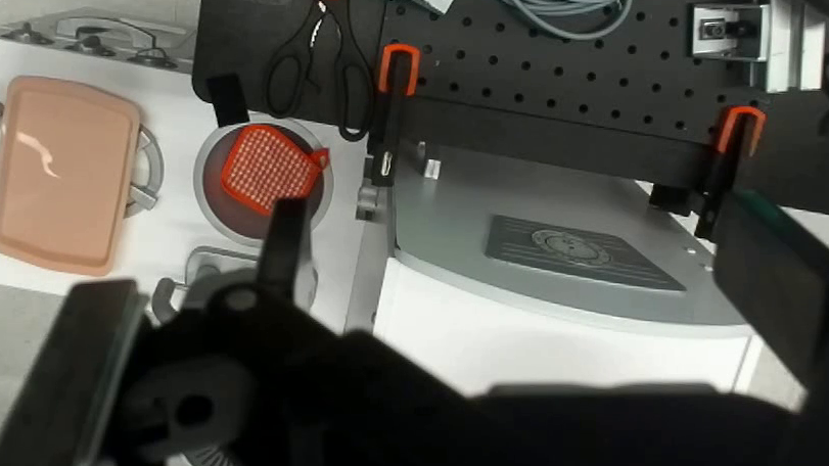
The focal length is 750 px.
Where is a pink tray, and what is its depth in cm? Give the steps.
Location: (62, 175)
Edge pixels: (49, 268), (77, 84)
Size in the image = sqrt((77 - 49)^2 + (268 - 84)^2) = 186 px
Physical size ≈ 22.8 cm
Distance = focal length * physical size / size in the image = 750 * 22.8 / 186 = 91.9 cm
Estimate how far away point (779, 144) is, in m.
0.595
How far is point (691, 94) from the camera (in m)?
0.579
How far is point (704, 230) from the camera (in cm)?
58.8
